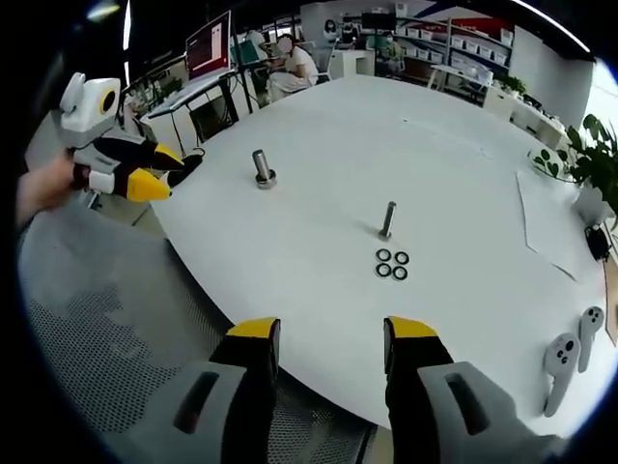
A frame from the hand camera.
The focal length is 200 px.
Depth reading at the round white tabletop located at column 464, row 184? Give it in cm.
Around 31.2 cm.

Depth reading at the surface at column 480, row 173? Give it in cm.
Around 33.0 cm.

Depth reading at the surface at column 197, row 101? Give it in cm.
Around 154.4 cm.

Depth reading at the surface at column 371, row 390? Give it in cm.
Around 15.3 cm.

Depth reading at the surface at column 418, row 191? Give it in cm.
Around 30.6 cm.

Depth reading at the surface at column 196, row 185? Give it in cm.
Around 38.0 cm.

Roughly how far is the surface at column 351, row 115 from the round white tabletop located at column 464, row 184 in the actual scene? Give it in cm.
Around 35.8 cm.

